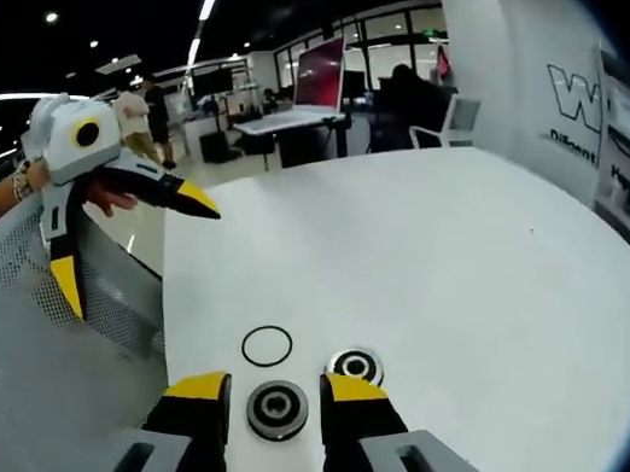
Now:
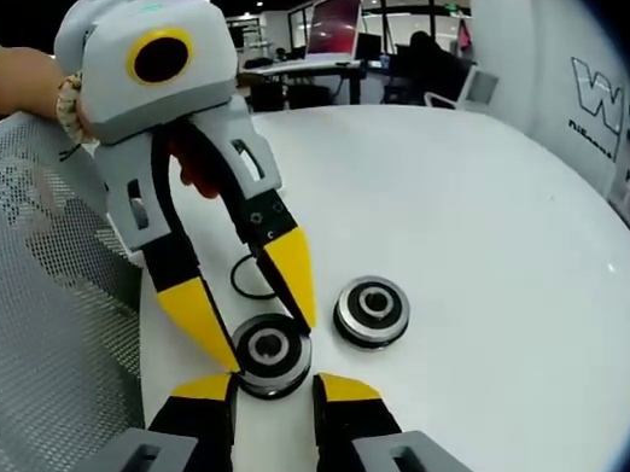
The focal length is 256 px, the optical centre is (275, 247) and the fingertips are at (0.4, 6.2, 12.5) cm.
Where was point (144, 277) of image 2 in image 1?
[159, 331]
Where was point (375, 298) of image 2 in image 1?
[355, 365]
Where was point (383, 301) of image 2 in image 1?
[361, 366]
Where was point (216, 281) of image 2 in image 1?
[229, 352]
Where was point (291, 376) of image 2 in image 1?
[294, 426]
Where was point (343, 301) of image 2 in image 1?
[330, 367]
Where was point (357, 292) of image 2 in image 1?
[341, 361]
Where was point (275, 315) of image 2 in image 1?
[281, 382]
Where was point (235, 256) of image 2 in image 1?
[245, 329]
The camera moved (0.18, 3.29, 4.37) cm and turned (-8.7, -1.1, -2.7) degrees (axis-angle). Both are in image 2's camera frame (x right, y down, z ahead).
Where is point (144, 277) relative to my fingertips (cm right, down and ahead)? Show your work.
In image 1: (159, 331)
Lens distortion: too large to triangulate
Depth ≈ 18.6 cm
Right of the camera ≈ -10.6 cm
Down from the camera ≈ 2.3 cm
From the fingertips = (right, down, depth) − fingertips = (-10.6, 2.3, 18.6) − (0.4, 6.2, 12.5) = (-11.0, -3.9, 6.1) cm
Would the fingertips close on that exact spot? no
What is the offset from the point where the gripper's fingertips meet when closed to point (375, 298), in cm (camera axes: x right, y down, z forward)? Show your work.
In image 1: (355, 365)
Lens distortion: too large to triangulate
Depth ≈ 13.3 cm
Right of the camera ≈ 5.6 cm
Down from the camera ≈ 2.8 cm
From the fingertips = (right, down, depth) − fingertips = (5.6, 2.8, 13.3) − (0.4, 6.2, 12.5) = (5.2, -3.4, 0.8) cm
Would the fingertips close on that exact spot? no
